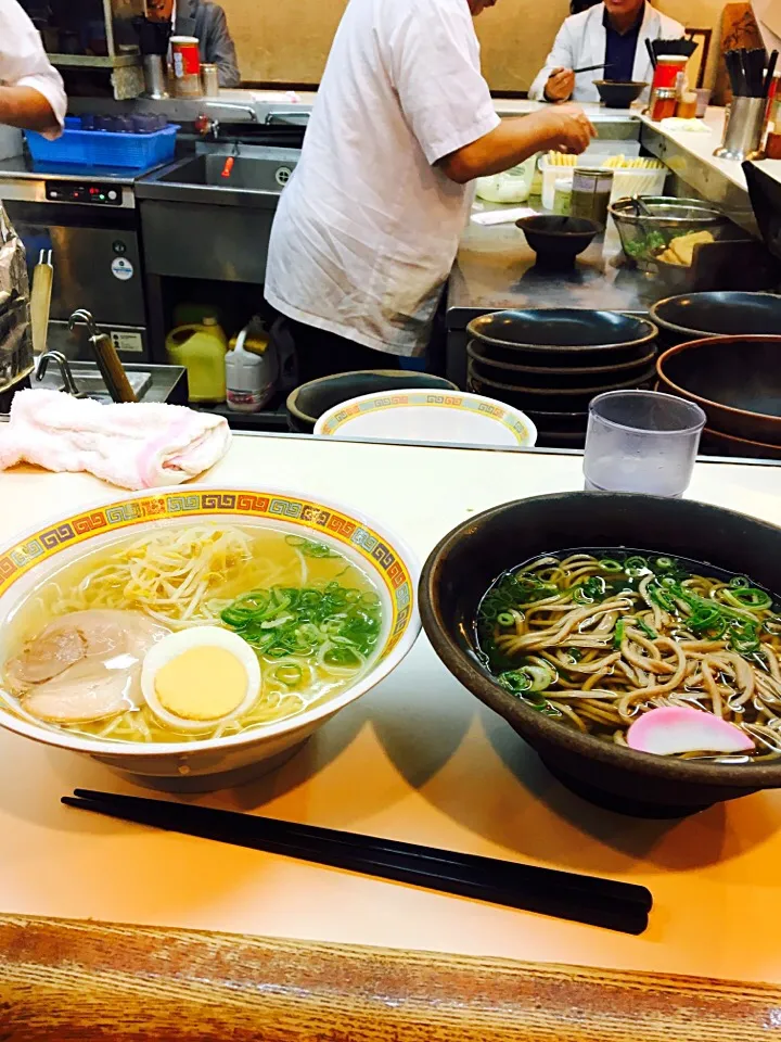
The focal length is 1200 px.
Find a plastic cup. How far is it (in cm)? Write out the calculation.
Pixel: (641, 443)
Endpoints: (585, 454), (701, 432)
Size in pixels = √((701 − 585)² + (454 − 432)²) = 118 px
Real size ≈ 7.6 cm
Depth = focal length × real size / size in pixels = 1200 × 7.6 / 118 = 77.3 cm
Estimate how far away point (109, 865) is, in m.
0.547
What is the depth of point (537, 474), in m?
0.838
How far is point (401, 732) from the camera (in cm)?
61.4
